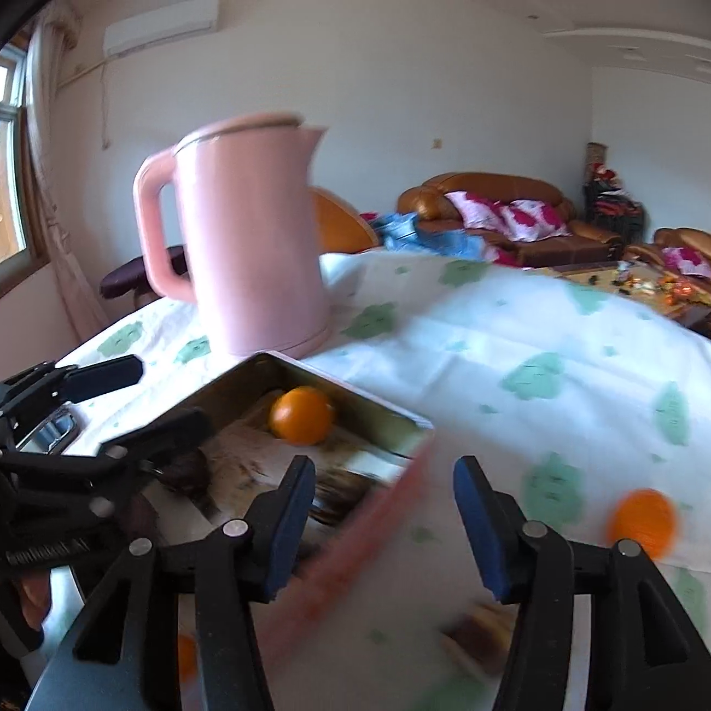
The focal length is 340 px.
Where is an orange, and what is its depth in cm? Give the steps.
Location: (301, 418)
Edge pixels: (272, 406), (331, 425)
Span in the image = sqrt((331 - 272)^2 + (425 - 406)^2) = 62 px
Actual span ≈ 4.0 cm
Distance = focal length * actual span / span in the image = 340 * 4.0 / 62 = 21.9 cm
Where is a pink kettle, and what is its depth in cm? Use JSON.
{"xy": [240, 174], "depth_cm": 21.2}
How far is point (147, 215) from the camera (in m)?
0.246
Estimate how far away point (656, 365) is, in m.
0.241
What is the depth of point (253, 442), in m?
0.227
